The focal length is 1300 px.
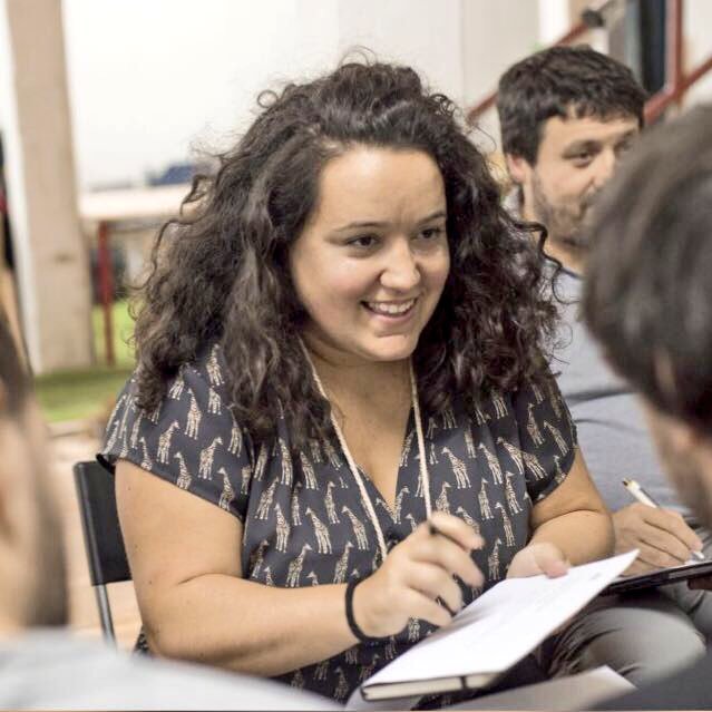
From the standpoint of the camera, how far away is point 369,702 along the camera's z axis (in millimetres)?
1777

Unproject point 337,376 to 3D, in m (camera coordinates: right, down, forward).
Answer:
(-0.03, 0.03, 2.08)

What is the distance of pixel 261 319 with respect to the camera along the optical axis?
1.98 meters

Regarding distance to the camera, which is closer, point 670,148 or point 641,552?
point 670,148

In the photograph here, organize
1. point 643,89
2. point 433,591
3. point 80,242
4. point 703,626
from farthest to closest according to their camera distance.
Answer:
1. point 80,242
2. point 643,89
3. point 703,626
4. point 433,591

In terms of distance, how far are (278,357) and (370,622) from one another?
46cm

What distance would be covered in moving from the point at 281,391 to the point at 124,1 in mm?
6606

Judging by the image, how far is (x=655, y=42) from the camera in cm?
659

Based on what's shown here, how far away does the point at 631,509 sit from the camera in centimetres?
235

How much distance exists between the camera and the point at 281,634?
1771mm

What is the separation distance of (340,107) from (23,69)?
5171 mm

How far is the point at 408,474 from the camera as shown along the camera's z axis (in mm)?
2021

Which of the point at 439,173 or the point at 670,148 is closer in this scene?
the point at 670,148

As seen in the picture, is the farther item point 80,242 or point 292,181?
point 80,242

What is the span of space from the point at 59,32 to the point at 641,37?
299 centimetres

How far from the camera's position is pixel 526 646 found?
147 centimetres

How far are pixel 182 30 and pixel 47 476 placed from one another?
7.58m

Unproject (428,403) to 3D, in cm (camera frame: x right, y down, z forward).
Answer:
(12, 8, 210)

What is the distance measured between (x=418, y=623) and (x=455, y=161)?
736 millimetres

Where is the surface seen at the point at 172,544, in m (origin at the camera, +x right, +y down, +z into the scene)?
(-0.26, 0.27, 1.83)

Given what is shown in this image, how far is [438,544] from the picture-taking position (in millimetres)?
1640

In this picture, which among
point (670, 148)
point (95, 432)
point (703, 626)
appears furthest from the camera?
point (95, 432)

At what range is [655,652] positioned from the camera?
2107mm
